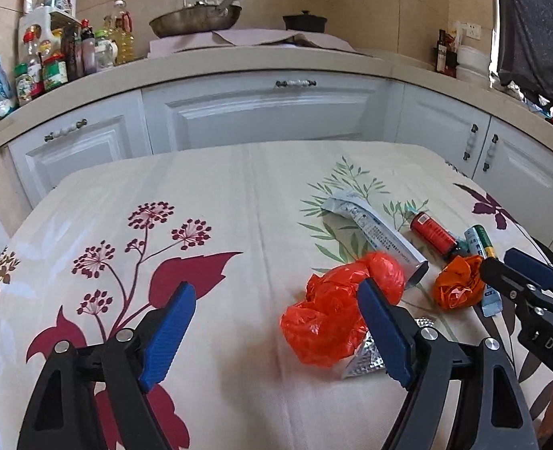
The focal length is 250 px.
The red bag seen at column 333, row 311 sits 119 millimeters from the camera.
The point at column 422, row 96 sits 628 millimeters from the camera.
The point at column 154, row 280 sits 181 millimeters from the camera.
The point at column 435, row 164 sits 374 millimeters from the camera.
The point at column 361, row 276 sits 137 millimeters from the camera.
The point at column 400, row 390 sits 114 millimeters from the camera.
